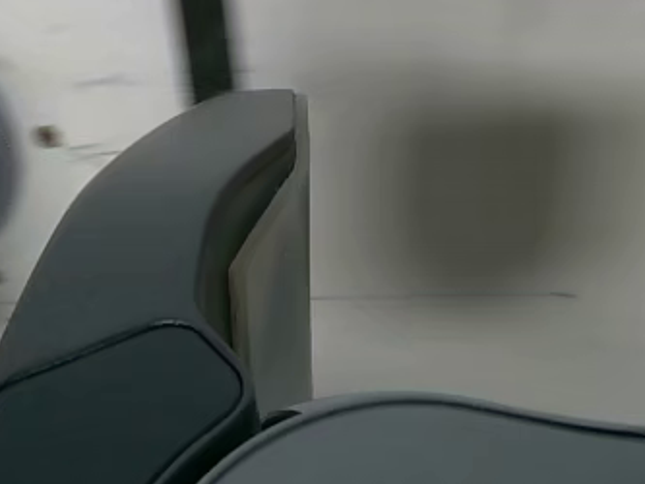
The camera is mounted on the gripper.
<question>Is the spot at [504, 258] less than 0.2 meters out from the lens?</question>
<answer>No.</answer>
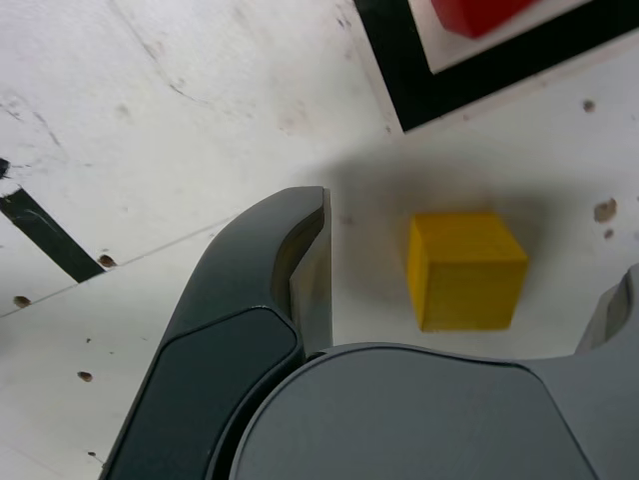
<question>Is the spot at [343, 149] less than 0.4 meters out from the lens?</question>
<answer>Yes.</answer>
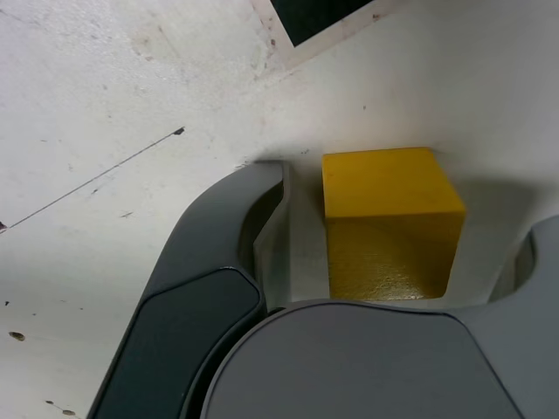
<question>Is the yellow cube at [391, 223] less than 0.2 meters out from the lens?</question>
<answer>Yes.</answer>
